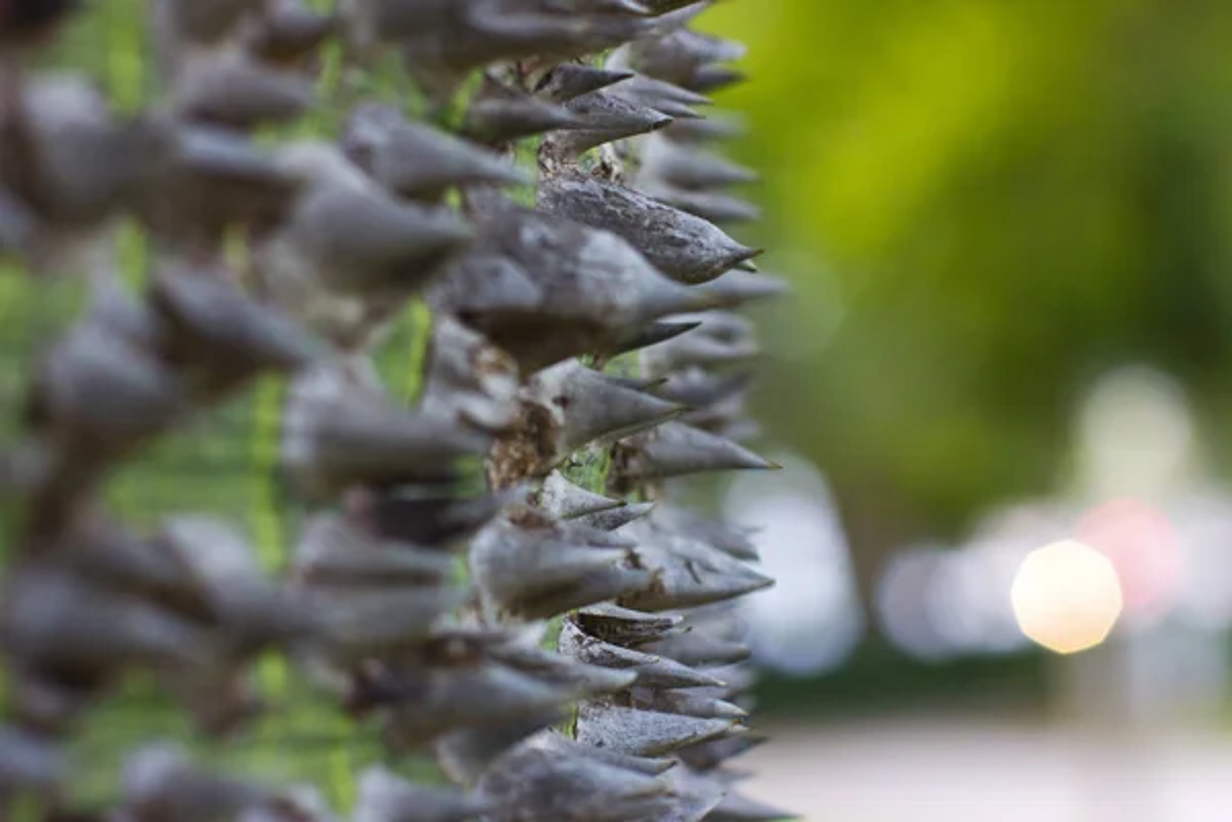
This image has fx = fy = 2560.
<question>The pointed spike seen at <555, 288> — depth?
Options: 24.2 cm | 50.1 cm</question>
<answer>24.2 cm</answer>
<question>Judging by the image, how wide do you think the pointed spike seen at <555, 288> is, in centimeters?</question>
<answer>1.4 cm.</answer>
